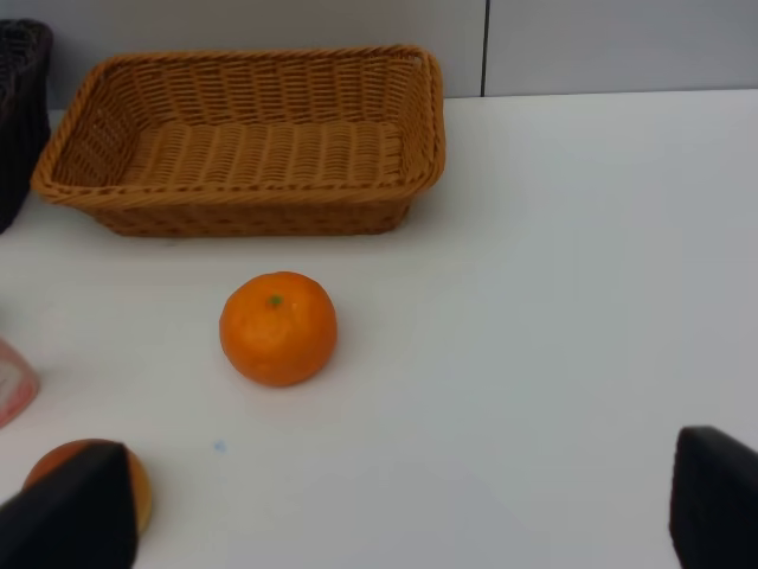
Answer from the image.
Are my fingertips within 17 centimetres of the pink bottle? Nope
